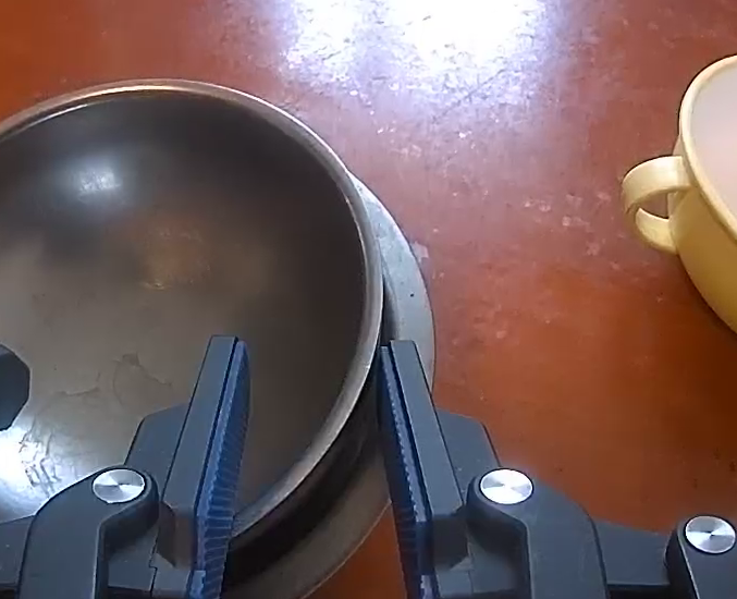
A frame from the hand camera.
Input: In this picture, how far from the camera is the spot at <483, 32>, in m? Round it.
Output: 0.28
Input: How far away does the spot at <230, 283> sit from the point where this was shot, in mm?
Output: 162
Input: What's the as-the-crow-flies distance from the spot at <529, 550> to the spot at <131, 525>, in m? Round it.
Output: 0.05
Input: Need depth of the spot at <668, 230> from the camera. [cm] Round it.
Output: 19
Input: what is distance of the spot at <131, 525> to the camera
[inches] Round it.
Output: 3
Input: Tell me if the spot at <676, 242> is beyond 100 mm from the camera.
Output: Yes
